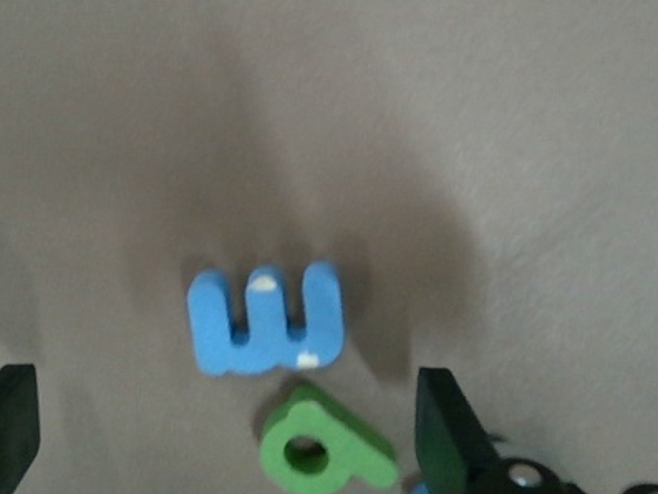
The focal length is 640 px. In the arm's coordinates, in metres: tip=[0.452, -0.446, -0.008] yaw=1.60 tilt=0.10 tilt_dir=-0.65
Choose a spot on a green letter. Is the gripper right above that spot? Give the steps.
Green letter: at (325, 441)
Going straight down, the gripper lands at: (227, 403)
Error right in the image ≈ 0.025 m
Error up in the image ≈ -0.006 m
Image right, in the arm's axes = (cos(yaw), sin(yaw)) = (cos(1.60), sin(1.60)) = (-0.029, 1.000)
Image up, in the arm's axes = (-sin(yaw), cos(yaw)) = (-1.000, -0.029)
Move = error right × image right + error up × image up = 0.025 × (-0.029, 1.000) + (-0.006) × (-1.000, -0.029) = (0.005, 0.025) m
Target = tip + move = (0.452, -0.446) + (0.005, 0.025) = (0.457, -0.421) m
Length of the move = √(0.005² + 0.025²) = 0.025 m
Lined up (within 0.02 m)? 0.025 ≥ 0.02, so no
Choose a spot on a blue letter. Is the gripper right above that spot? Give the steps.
Blue letter: at (264, 320)
Going straight down, the gripper lands at: (227, 403)
Error right in the image ≈ 0.011 m
Error up in the image ≈ 0.026 m
Image right, in the arm's axes = (cos(yaw), sin(yaw)) = (cos(1.60), sin(1.60)) = (-0.029, 1.000)
Image up, in the arm's axes = (-sin(yaw), cos(yaw)) = (-1.000, -0.029)
Move = error right × image right + error up × image up = 0.011 × (-0.029, 1.000) + 0.026 × (-1.000, -0.029) = (-0.026, 0.010) m
Target = tip + move = (0.452, -0.446) + (-0.026, 0.010) = (0.426, -0.436) m
Length of the move = √((-0.026)² + 0.010²) = 0.028 m
Lined up (within 0.02 m)? 0.028 ≥ 0.02, so no
